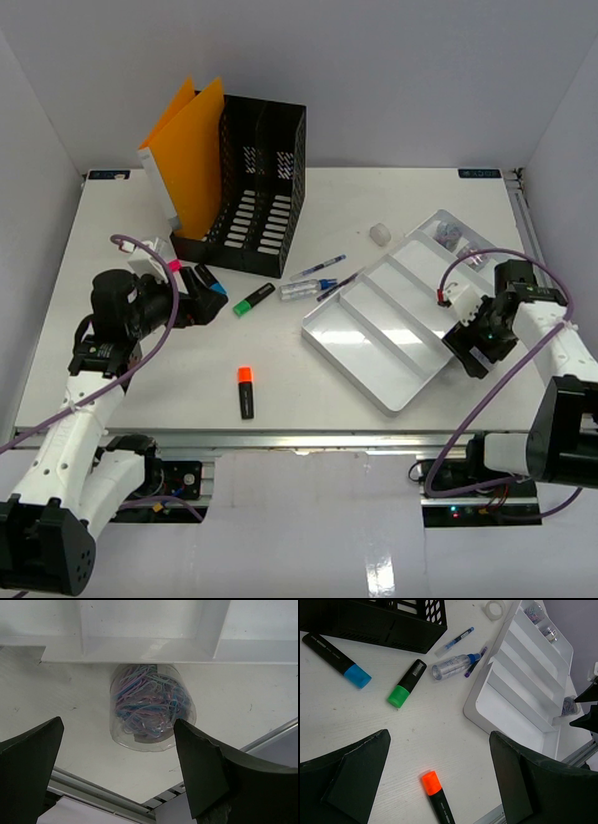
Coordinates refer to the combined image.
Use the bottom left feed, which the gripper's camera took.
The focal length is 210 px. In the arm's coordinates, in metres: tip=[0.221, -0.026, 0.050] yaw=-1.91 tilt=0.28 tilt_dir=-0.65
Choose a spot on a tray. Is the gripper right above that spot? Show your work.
Tray: at (142, 655)
Where the gripper would land: (118, 721)
Offset right in the image ≈ 0.016 m
Offset up in the image ≈ 0.047 m
Image right, in the arm's axes = (cos(yaw), sin(yaw)) = (cos(-1.91), sin(-1.91)) = (-0.333, -0.943)
Image up, in the arm's axes = (-sin(yaw), cos(yaw)) = (0.943, -0.333)
Move = offset right × image right + offset up × image up = 0.016 × (-0.333, -0.943) + 0.047 × (0.943, -0.333) = (0.039, -0.031) m
New position = tip + move = (0.221, -0.026) + (0.039, -0.031) = (0.260, -0.057) m
Distance to move = √(0.039² + (-0.031)²) = 0.050 m
Lined up (within 0.02 m)? 0.050 ≥ 0.02, so no
